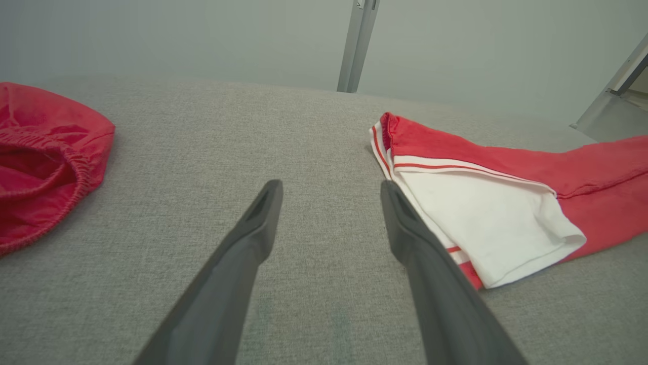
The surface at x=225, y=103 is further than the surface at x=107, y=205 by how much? 5.5 inches.
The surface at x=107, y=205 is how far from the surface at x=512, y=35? 39.8 inches.
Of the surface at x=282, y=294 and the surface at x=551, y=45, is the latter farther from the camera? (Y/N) Y.
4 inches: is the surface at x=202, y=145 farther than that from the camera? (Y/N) Y.
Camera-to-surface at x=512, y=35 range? 28.4 inches.
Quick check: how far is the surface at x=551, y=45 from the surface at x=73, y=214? 45.9 inches.
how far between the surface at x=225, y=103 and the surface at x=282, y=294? 10.0 inches.
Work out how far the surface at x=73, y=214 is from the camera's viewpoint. 6.7 inches.
